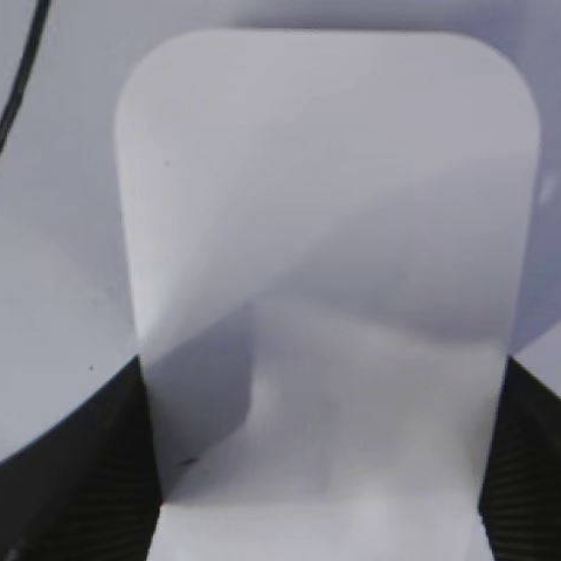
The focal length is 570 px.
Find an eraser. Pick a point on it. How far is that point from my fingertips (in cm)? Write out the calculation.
Where the fingertips would meet: pixel (318, 379), depth: about 12.1 cm
Eraser: pixel (327, 233), depth: about 9.5 cm
Forward = object depth - fingertip depth = 9.5 - 12.1 = -2.6 cm
Right of the fingertips: about 0.2 cm
Down from the fingertips: about -3.0 cm
Straight-line distance = sqrt(forward^2 + right^2 + down^2) = sqrt((-2.6)^2 + 0.2^2 + (-3.0)^2) = 4.0 cm
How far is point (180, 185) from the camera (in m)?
0.091
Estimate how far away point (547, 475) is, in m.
0.078
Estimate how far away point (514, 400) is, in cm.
9.3
